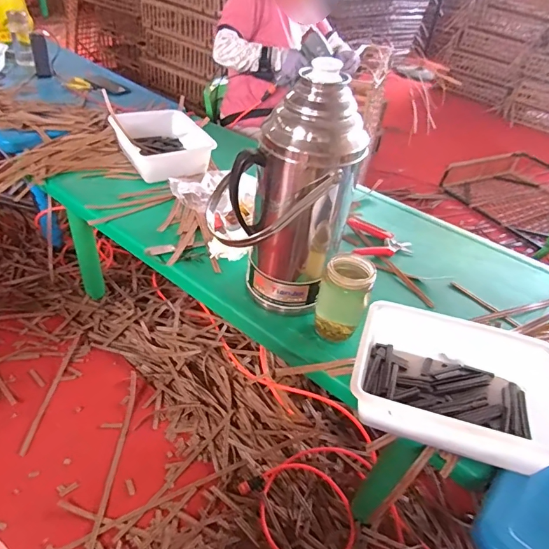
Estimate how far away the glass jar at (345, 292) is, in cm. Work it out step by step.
Edges: (356, 254), (329, 341)
Real size parallel to the image plane: about 14.8 cm
Size in the image = sqrt((356 - 329)^2 + (341 - 254)^2) = 91 px
Focal length: about 420 px
Distance from the camera = focal length * real size / size in the image = 420 * 14.8 / 91 = 68.3 cm
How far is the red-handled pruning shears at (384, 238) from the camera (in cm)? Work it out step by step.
Edges: (347, 224), (410, 252)
Real size parallel to the image plane: about 15.5 cm
Size in the image = sqrt((410 - 347)^2 + (252 - 224)^2) = 69 px
Distance from the camera = focal length * real size / size in the image = 420 * 15.5 / 69 = 94.3 cm
